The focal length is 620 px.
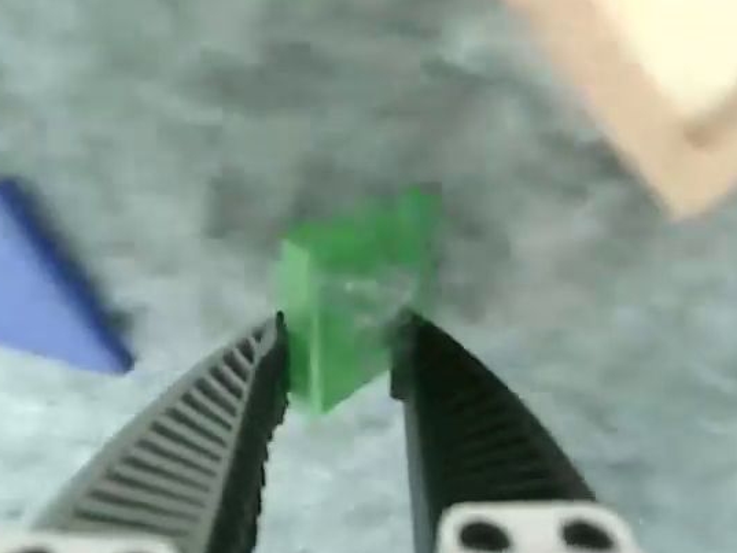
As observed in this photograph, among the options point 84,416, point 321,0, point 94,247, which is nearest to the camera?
point 321,0

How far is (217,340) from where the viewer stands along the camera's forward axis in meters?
0.14

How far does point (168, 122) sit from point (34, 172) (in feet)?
0.09

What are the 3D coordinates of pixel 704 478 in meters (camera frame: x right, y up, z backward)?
(0.085, -0.051, -0.162)

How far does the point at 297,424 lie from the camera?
149 millimetres

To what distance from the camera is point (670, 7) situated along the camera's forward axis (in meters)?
0.11

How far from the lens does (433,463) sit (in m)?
0.09

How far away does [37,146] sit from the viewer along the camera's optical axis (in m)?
0.12

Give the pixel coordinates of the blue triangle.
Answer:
(2, 273)

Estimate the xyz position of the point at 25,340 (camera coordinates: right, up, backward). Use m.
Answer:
(-0.069, -0.013, -0.124)

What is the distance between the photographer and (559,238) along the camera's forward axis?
0.422 ft

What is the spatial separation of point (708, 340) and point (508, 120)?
7.1 cm

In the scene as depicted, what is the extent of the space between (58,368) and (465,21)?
0.372 ft

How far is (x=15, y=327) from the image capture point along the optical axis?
122 mm

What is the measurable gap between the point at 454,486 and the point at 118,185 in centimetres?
8.3

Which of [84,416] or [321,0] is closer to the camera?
[321,0]

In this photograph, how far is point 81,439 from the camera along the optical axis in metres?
0.15

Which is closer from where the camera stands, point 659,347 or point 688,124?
point 688,124
